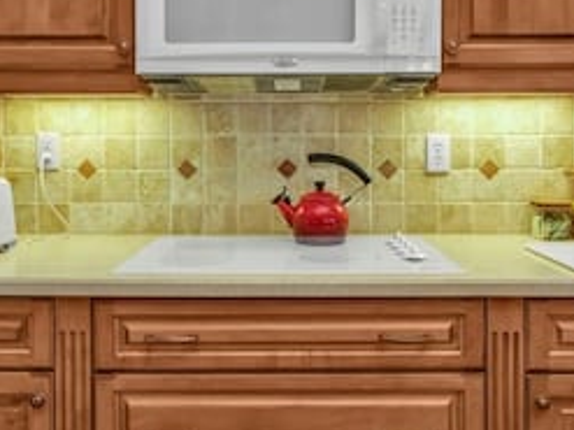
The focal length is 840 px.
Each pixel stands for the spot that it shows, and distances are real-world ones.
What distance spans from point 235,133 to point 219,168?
11cm

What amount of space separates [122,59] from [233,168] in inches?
20.1

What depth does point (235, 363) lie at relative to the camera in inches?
68.7

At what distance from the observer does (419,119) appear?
237 cm

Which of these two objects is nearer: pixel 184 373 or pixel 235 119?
pixel 184 373

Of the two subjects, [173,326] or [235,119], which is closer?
[173,326]

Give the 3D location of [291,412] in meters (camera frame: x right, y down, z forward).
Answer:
(0.01, 0.40, 1.75)

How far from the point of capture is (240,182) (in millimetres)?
2394

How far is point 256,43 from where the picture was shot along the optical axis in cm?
196

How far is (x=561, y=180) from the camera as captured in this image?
2384 mm

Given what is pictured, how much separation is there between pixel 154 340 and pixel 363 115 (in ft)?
3.17

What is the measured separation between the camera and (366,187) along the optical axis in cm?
238

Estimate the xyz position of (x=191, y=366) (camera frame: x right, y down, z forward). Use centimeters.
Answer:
(-20, 31, 174)

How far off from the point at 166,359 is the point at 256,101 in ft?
2.94

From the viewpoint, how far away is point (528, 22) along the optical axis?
2.00m

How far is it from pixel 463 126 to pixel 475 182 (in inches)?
6.4

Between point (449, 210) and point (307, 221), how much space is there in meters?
0.47

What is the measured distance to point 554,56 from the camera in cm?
201

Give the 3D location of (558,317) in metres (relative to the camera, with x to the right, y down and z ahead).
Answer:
(0.55, 0.21, 1.74)

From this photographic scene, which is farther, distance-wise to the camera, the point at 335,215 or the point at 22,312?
the point at 335,215

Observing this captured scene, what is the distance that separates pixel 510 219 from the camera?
2.39 meters
